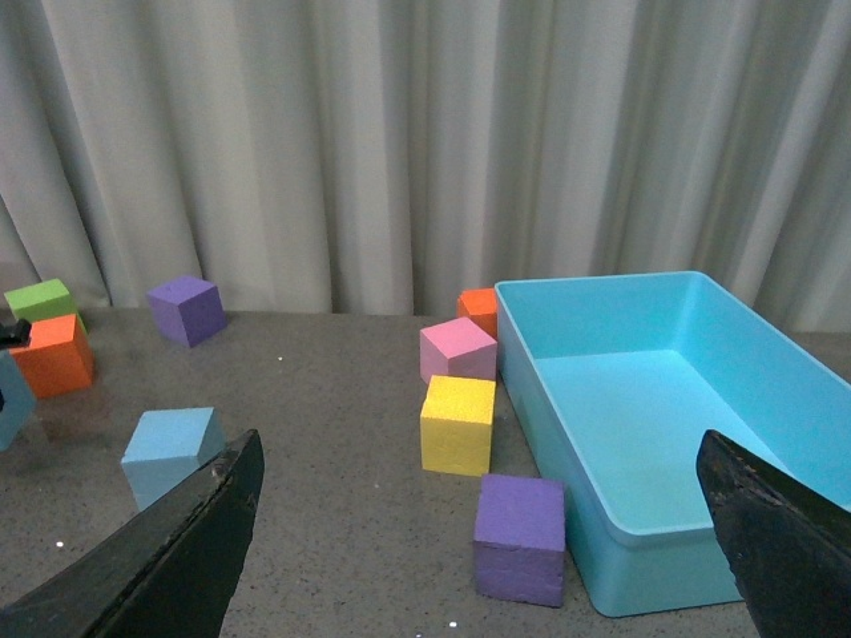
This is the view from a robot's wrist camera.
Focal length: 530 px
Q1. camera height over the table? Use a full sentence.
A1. The lens's height over the table is 34.8 centimeters.

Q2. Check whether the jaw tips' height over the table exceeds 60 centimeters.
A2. No.

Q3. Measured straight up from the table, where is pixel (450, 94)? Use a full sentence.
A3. Measured up from the table, pixel (450, 94) is at 26.7 centimeters.

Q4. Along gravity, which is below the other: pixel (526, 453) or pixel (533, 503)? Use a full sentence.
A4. The one that's lower is pixel (526, 453).

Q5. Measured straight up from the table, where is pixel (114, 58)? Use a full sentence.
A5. Relative to the table, the height of pixel (114, 58) is 31.2 centimeters.

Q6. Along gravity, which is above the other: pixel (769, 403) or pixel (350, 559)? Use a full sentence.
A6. Of pixel (769, 403) and pixel (350, 559), pixel (769, 403) is higher.

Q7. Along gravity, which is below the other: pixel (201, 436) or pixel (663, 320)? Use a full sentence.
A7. The one that's lower is pixel (663, 320).

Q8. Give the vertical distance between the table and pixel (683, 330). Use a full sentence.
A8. Measured up from the table, pixel (683, 330) is at 2.9 centimeters.

